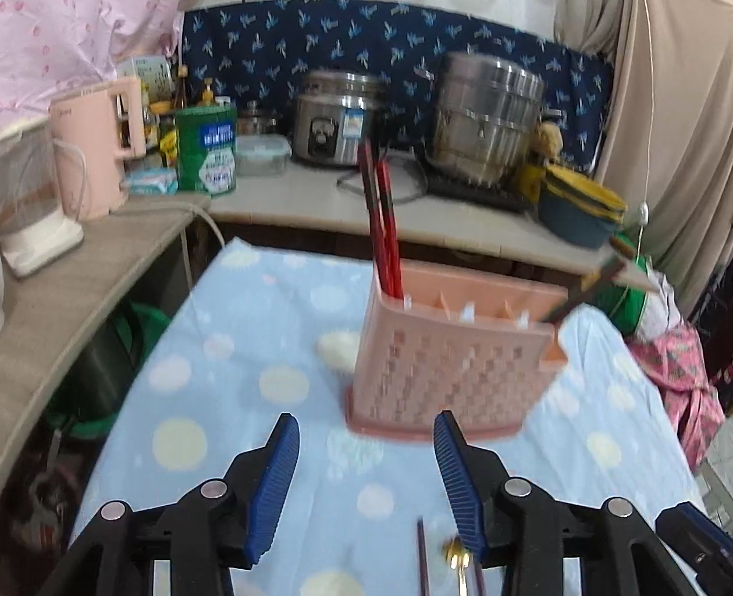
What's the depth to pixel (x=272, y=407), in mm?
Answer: 313 mm.
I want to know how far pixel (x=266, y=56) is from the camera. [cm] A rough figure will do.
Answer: 93 cm.
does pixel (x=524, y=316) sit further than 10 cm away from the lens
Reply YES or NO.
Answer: YES.
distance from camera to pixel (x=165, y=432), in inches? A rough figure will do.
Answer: 11 in.
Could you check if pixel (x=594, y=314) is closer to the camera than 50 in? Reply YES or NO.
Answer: YES.
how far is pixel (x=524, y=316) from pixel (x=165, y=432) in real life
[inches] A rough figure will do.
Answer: 14 in.
